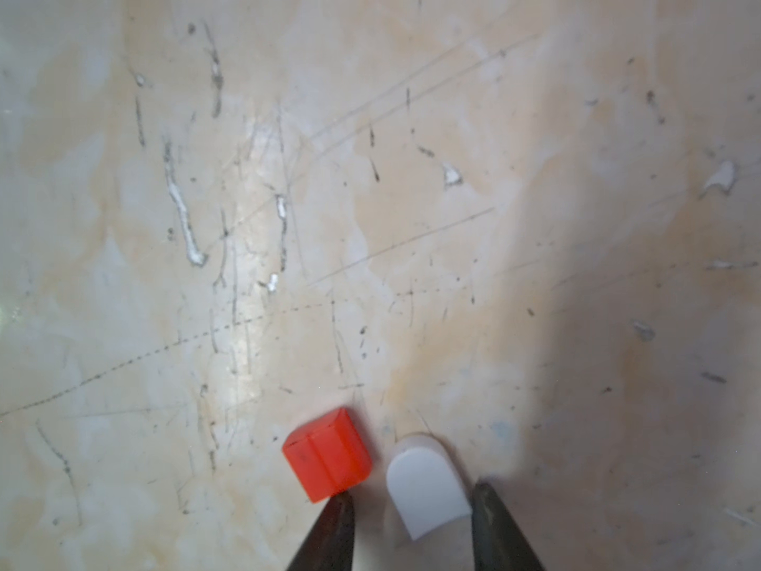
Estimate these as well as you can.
The distance from the fingertips to the red cap located at (327, 457) is 2.8 cm.
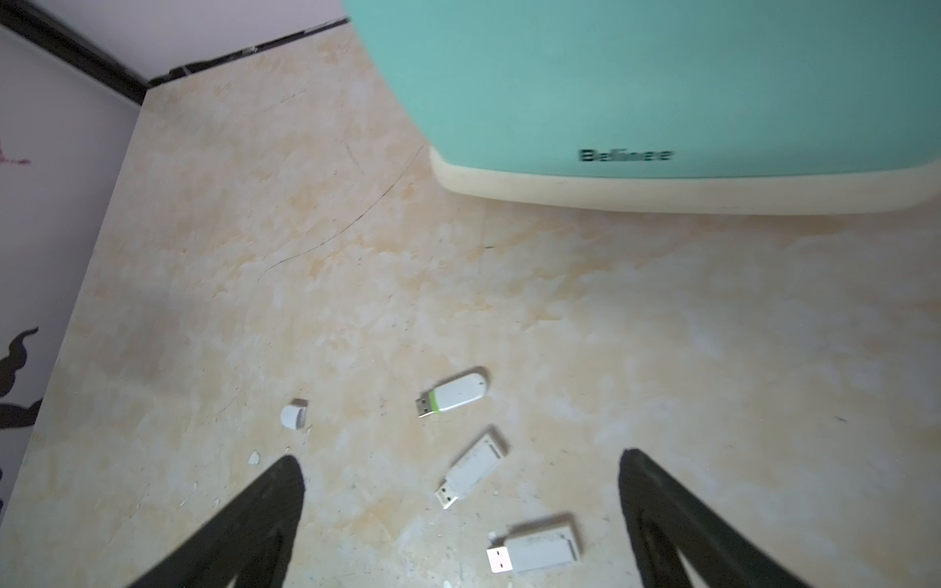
The distance from the fingertips to the white rectangular usb drive located at (478, 462) is 13.5 cm.
